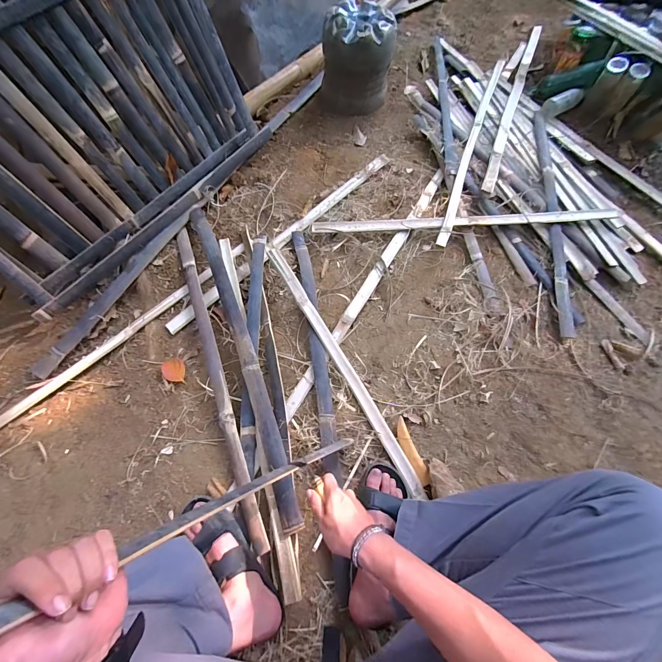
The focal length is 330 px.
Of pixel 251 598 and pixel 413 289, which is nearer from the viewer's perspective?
pixel 251 598

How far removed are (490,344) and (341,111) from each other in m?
1.01

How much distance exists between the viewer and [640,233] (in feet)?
3.21

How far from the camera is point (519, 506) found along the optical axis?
45.6 centimetres

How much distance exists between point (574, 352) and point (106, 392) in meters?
1.19

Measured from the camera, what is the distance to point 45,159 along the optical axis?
0.81m

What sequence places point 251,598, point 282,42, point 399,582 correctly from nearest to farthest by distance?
point 399,582
point 251,598
point 282,42

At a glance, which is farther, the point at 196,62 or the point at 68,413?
the point at 196,62

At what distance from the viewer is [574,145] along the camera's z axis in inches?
43.57

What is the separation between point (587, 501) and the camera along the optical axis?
390mm

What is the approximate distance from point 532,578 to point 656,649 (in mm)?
115

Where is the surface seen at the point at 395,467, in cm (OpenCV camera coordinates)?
(13.9, 29.1, 69.6)

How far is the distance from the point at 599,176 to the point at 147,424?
5.069 ft

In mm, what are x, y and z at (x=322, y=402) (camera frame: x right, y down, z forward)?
(-19, 161, 733)

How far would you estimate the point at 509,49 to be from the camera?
144.7 centimetres

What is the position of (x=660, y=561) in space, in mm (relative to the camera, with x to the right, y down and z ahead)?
(340, 238, 336)

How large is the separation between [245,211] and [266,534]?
875 mm

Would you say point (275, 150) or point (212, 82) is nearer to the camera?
point (212, 82)

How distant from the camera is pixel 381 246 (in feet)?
3.10

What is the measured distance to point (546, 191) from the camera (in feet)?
3.33

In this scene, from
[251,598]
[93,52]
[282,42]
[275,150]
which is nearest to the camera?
[251,598]

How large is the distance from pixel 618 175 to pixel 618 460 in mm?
958

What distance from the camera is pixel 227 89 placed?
97.1 cm
